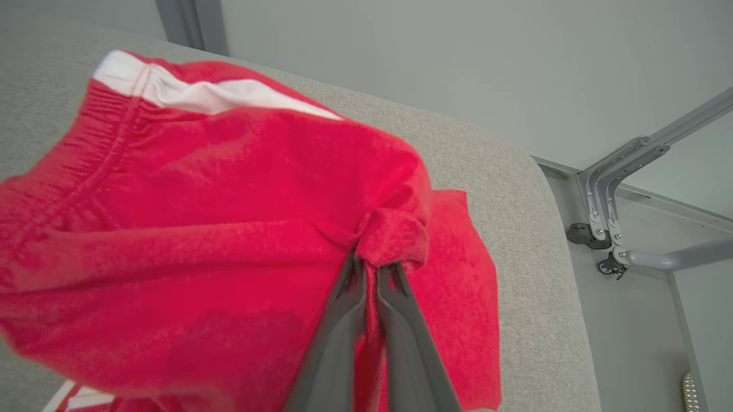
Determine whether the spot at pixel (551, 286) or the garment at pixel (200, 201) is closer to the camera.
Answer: garment at pixel (200, 201)
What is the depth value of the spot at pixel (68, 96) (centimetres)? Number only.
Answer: 17.1
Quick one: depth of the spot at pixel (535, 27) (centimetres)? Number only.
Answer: 46.6
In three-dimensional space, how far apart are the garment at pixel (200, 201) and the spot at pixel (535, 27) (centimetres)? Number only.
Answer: 60.1
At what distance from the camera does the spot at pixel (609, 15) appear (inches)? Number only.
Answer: 17.2
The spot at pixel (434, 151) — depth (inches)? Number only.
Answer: 10.9
